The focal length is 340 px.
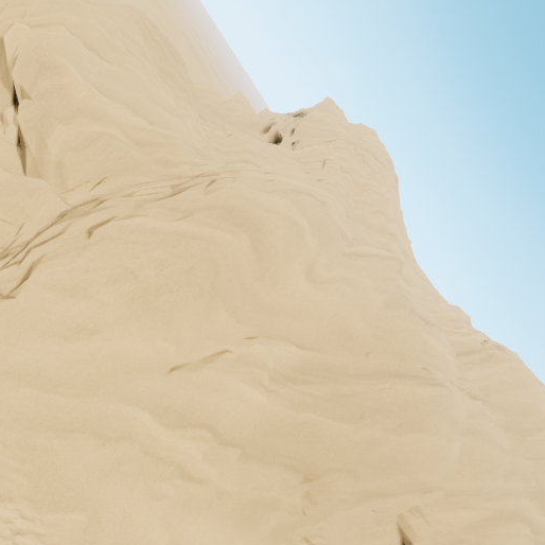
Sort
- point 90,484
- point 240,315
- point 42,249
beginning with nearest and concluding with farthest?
point 90,484 < point 42,249 < point 240,315

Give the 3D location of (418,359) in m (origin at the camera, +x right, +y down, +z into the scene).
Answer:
(5.05, 3.03, 12.04)

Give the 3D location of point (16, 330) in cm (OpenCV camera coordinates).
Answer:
(-506, 114, 653)

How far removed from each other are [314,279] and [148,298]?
4.99 m

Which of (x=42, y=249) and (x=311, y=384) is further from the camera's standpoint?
(x=311, y=384)

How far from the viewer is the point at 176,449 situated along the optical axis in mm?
7468

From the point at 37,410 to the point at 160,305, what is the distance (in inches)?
118

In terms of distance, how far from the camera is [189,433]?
7638 mm

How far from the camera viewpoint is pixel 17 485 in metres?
5.92

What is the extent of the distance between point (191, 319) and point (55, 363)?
2952 millimetres

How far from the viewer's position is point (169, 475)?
7.31 meters

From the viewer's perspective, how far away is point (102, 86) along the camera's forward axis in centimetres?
1111

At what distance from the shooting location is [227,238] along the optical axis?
7.91 m

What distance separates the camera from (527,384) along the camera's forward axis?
15.4m

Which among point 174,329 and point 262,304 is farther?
point 262,304

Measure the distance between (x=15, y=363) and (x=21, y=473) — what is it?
196 centimetres

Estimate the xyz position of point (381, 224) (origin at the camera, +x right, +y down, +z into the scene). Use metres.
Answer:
(5.67, -2.54, 17.96)

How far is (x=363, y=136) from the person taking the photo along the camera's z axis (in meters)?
23.9

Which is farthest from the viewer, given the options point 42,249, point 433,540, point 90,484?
point 433,540

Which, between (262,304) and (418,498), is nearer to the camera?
(262,304)

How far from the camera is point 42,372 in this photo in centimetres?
656

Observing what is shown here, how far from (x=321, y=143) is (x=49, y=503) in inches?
725

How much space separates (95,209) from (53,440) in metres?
5.04
